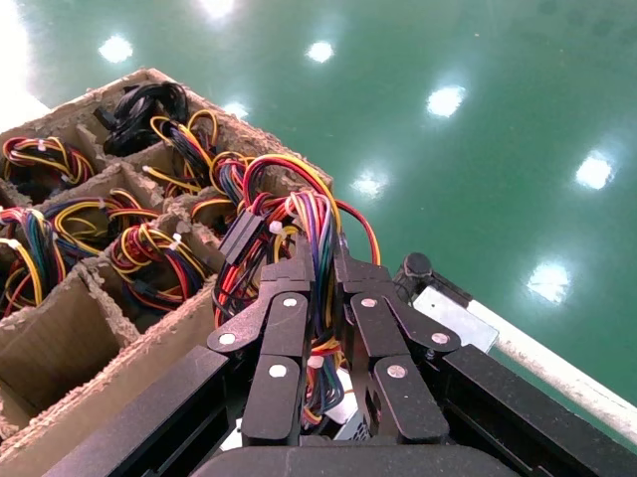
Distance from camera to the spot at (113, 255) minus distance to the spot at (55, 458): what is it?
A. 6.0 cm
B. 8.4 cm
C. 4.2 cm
B. 8.4 cm
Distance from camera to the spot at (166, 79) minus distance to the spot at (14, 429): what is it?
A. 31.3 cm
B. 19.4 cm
B. 19.4 cm
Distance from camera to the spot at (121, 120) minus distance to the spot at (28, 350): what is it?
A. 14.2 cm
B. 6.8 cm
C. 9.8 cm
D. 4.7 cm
B. 6.8 cm
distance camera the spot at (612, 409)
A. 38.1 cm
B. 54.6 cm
A. 38.1 cm
